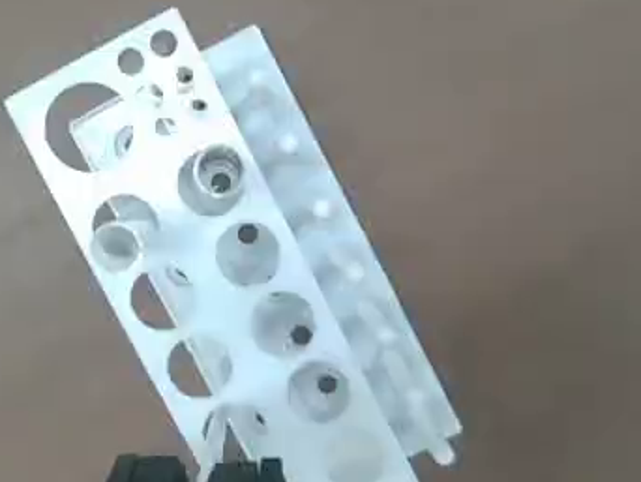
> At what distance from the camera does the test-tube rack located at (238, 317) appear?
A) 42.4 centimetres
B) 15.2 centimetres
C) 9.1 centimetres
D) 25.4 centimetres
D
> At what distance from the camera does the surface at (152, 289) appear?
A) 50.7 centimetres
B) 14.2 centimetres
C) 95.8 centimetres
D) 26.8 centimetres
D
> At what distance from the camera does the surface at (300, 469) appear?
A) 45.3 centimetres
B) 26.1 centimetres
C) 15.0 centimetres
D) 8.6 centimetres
B
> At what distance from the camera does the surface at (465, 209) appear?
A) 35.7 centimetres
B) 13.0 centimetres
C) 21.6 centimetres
A
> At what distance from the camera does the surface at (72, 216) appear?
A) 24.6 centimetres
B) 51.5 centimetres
A
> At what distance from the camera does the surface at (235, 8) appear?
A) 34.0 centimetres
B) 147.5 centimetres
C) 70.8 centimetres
A
